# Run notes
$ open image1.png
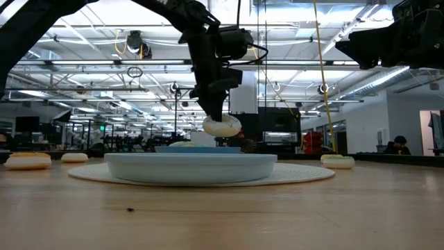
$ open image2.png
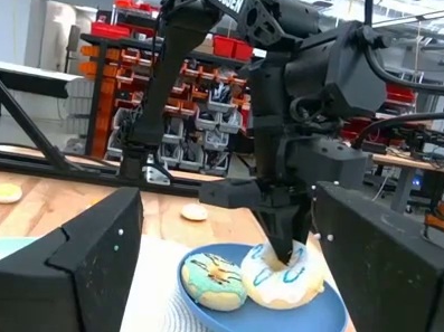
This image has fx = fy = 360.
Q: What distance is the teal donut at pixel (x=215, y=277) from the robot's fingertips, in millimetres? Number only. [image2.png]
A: 330
